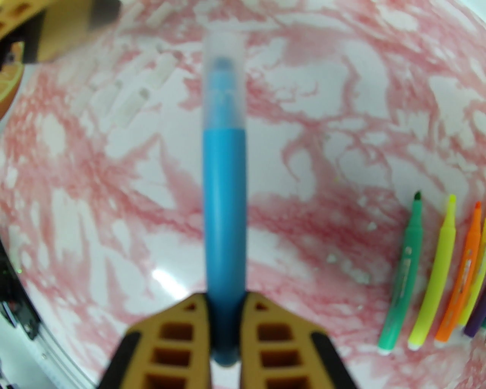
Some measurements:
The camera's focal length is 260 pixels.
Prompt: I'd like to know the width of the slim blue plastic marker pen @ <223, 89>.
Response: 0.013 m

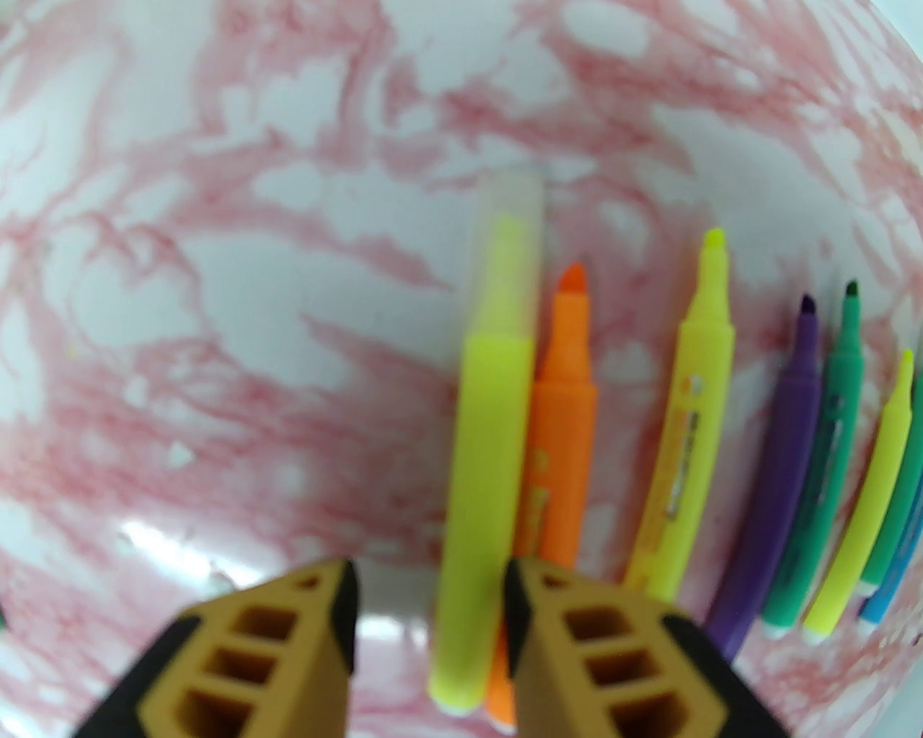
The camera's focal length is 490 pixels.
Prompt: I'd like to know the width of the yellow highlighter @ <498, 357>.
Response: 0.014 m

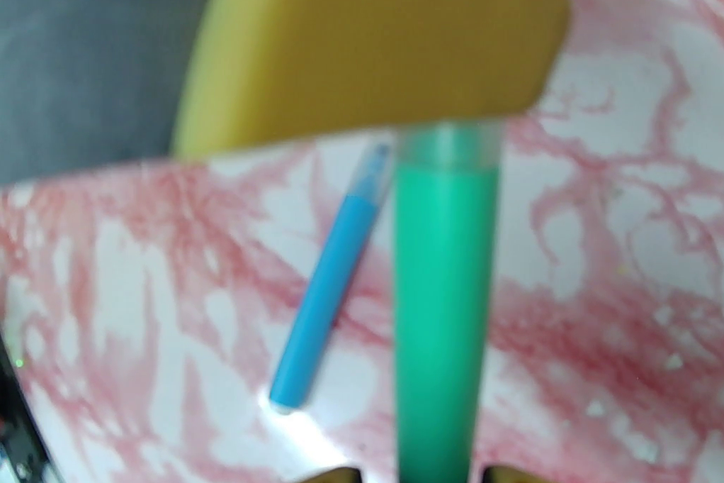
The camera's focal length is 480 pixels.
Prompt: I'd like to know the width of the blue pen @ <355, 217>.
Response: 0.015 m

